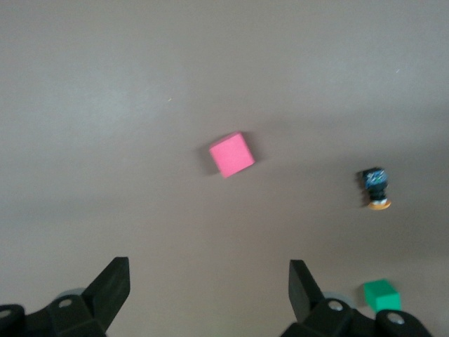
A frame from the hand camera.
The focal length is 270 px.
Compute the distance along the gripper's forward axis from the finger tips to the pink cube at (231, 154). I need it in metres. ~0.318 metres.
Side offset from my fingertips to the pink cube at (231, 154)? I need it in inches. Right 0.7 inches.
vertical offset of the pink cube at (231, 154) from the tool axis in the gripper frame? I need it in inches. Up 2.5 inches.
